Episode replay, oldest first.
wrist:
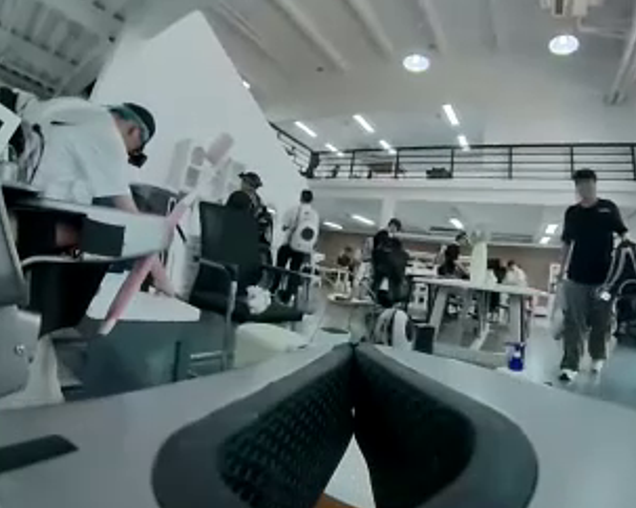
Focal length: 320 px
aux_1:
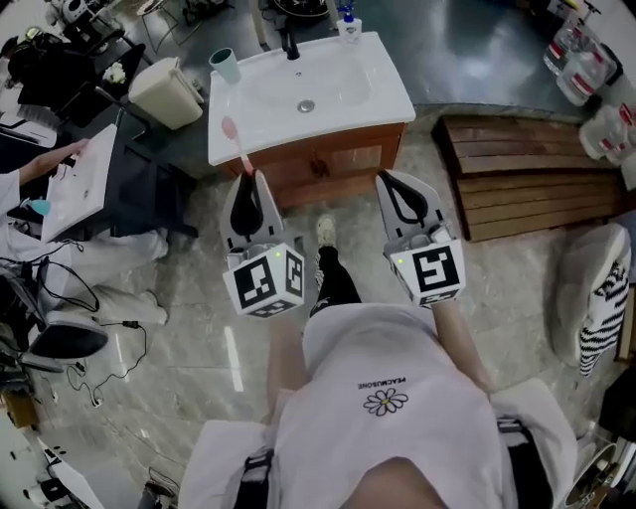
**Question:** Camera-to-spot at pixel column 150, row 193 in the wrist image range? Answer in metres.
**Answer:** 2.25

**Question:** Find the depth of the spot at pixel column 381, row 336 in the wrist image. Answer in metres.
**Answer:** 2.43

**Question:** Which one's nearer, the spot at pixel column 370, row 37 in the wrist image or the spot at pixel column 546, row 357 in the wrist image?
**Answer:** spot at pixel column 546, row 357 in the wrist image

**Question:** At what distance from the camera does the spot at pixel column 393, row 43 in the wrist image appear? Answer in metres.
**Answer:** 5.96

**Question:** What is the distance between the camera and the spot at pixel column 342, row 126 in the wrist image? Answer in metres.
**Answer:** 7.46

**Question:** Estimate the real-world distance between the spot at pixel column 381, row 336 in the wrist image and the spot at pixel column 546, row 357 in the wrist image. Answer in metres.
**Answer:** 2.12

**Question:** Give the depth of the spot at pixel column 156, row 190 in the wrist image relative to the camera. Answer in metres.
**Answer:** 2.30

